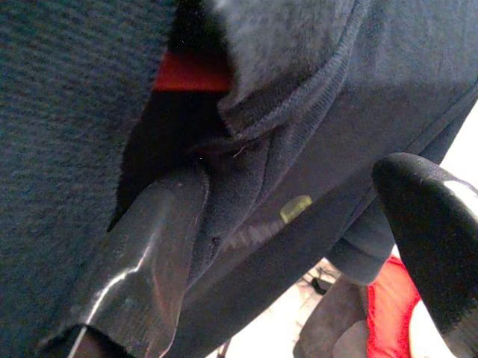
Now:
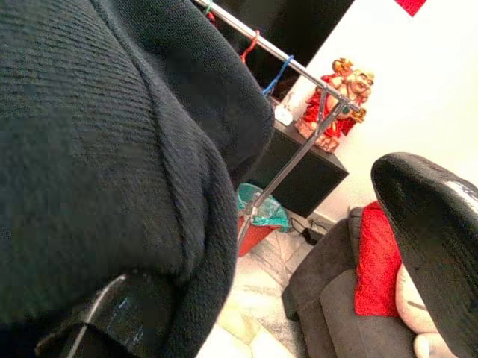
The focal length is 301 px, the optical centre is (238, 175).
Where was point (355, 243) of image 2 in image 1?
[363, 292]
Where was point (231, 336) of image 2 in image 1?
out of view
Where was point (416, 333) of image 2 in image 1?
out of view
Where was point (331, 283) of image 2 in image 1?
[342, 337]
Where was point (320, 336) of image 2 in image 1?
out of view
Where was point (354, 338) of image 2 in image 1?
out of view
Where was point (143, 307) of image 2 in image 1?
on the gripper
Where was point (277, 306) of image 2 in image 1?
out of view
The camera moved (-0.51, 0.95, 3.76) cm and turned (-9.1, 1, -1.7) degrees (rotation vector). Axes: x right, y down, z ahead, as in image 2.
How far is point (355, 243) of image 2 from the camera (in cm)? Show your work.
In image 1: (363, 292)
Lens distortion: small
With the camera's turn undone = (363, 292) rotated by (9.1, -1, 1.7) degrees = (349, 242)
Disparity in x = 349 - 355 = -6 px, too small to triangulate
Depth ~ 100.3 cm
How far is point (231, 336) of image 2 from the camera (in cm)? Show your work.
In image 1: out of view, so can't triangulate
Depth ~ 96.4 cm
